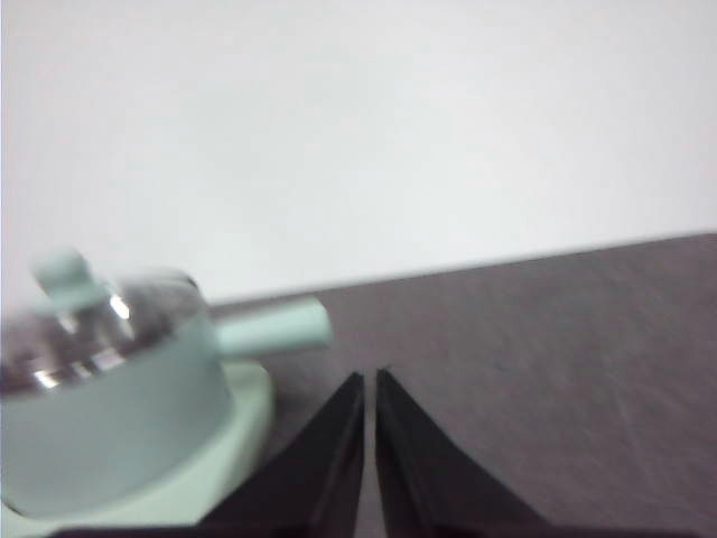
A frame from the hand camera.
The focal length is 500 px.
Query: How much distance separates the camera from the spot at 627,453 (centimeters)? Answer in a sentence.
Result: That's 34.6 cm.
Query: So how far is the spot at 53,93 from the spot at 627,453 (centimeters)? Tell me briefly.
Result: Roughly 80.3 cm in a straight line.
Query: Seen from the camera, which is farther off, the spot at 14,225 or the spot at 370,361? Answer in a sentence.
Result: The spot at 14,225 is the more distant one.
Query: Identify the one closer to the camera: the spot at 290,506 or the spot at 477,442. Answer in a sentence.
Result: The spot at 290,506 is nearer.
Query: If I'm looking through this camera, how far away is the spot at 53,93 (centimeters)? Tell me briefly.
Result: 70.6 cm, roughly.
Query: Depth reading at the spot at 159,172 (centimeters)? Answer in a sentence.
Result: That's 73.9 cm.
